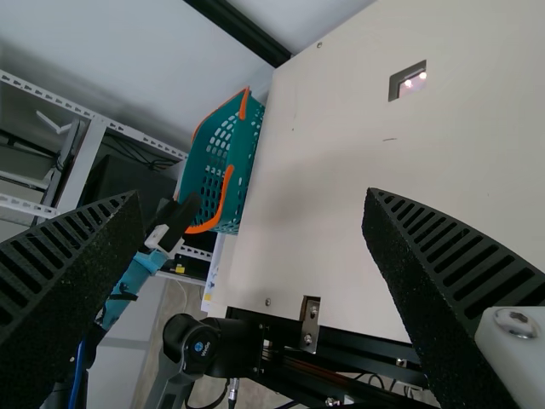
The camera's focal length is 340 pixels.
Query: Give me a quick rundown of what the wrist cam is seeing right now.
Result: The view is tilted, with two black ribbed gripper fingers over a pale tabletop. A teal basket with orange handles sits at the table's far edge, and a small metallic square with a shiny surface lies on the table. Slotted metal shelving and parts of a robot arm show on the left and along the bottom.
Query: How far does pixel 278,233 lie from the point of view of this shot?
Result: 25.4in
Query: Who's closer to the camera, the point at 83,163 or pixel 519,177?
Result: pixel 519,177
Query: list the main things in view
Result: Gripper fingers, pale table, teal basket, small metallic square, metal shelving, robot arm parts
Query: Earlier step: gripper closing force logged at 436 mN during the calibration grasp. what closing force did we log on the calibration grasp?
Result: The logged closing force was 436 mN.
